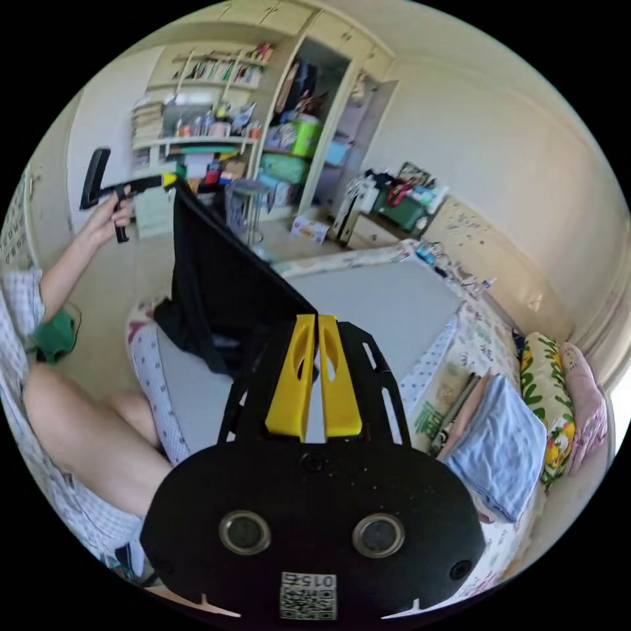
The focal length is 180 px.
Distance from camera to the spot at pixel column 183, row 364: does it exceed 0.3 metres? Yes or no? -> Yes.
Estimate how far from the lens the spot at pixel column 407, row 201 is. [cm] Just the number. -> 186.0
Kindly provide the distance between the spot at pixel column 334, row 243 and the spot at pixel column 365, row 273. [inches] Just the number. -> 66.7
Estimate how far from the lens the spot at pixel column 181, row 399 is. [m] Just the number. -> 0.372
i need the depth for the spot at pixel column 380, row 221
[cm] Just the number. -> 210.1
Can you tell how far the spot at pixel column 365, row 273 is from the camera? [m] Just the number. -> 1.079
